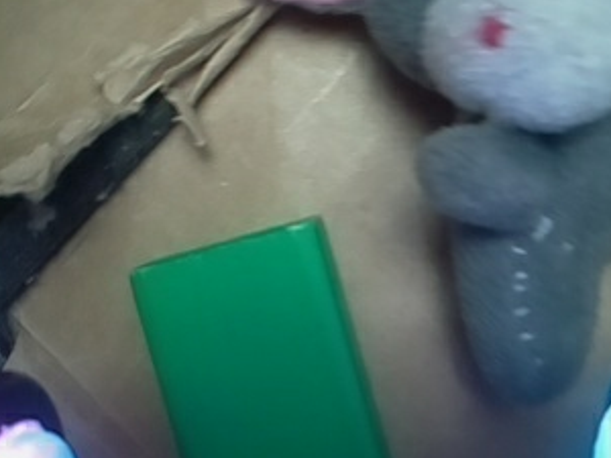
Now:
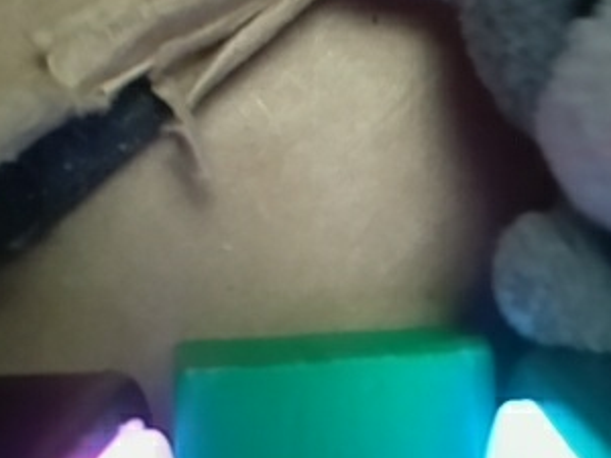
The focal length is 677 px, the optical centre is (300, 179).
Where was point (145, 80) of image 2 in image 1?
[159, 92]
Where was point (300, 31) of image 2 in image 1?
[257, 47]
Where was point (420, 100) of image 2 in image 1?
[338, 81]
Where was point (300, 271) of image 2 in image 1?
[272, 197]
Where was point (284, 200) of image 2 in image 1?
[257, 154]
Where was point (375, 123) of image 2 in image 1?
[310, 99]
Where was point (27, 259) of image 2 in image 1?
[111, 206]
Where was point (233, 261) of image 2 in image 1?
[230, 195]
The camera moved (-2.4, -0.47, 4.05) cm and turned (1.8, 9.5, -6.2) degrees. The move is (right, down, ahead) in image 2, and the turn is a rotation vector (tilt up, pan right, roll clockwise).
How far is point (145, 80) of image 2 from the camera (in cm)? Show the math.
Same point in image 1: (159, 92)
Lens distortion: small
With the camera's turn undone = (159, 92) rotated by (-1.8, -9.5, 6.2) degrees = (47, 88)
Disparity in x = 47 - 145 = -98 px
Pixels from centre = 47 - 300 = -253 px
Depth = (focal length * move right - pixels from centre * move ahead) / disparity = (677 * (-2.4) - (-253) * 4.05) / (-98) = (-1624.8 - (-1024.65)) / (-98) = -600.15 / (-98) = 6.1 cm
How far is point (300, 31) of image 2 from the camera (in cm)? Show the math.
Same point in image 1: (257, 47)
Lens distortion: small
With the camera's turn undone = (257, 47) rotated by (-1.8, -9.5, 6.2) degrees = (157, 56)
Disparity in x = 157 - 300 = -143 px
Pixels from centre = 157 - 300 = -143 px
Depth = (focal length * move right - pixels from centre * move ahead) / disparity = (677 * (-2.4) - (-143) * 4.05) / (-143) = (-1624.8 - (-579.15)) / (-143) = -1045.65 / (-143) = 7.3 cm
